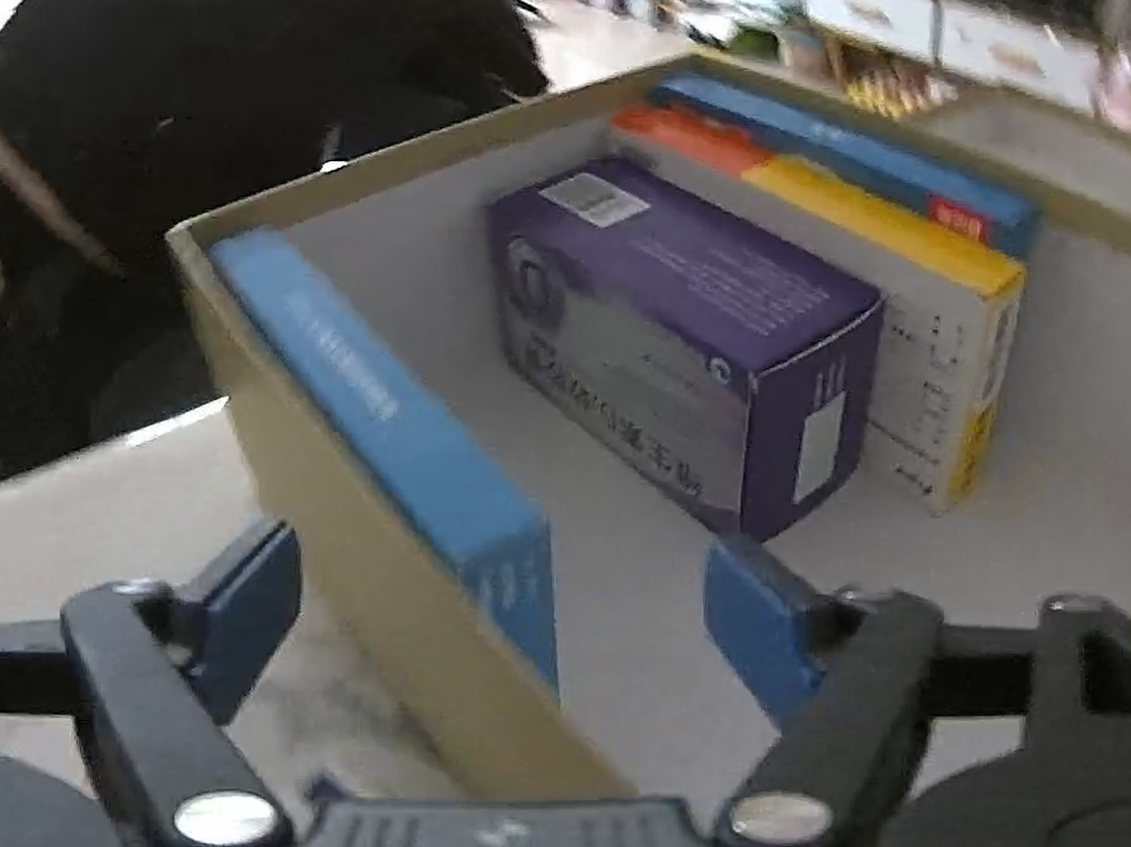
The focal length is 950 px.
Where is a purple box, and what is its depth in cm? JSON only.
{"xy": [690, 337], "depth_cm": 29.0}
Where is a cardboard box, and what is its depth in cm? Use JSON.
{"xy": [952, 291], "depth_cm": 27.3}
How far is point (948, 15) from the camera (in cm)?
212.7
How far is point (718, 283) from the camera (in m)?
0.308
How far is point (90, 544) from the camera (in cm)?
34.4
